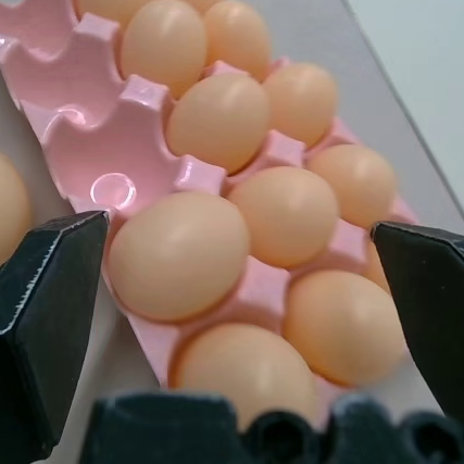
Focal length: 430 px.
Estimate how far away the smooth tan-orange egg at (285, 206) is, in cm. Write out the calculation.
True size ≈ 3.9 cm
Edges: (269, 168), (308, 260)
Size in pixels = √((308 − 269)² + (260 − 168)²) = 100 px
Depth = focal length × true size / size in pixels = 430 × 3.9 / 100 = 16.8 cm
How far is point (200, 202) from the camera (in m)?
0.14
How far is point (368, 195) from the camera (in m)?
0.18
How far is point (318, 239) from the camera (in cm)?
16.3
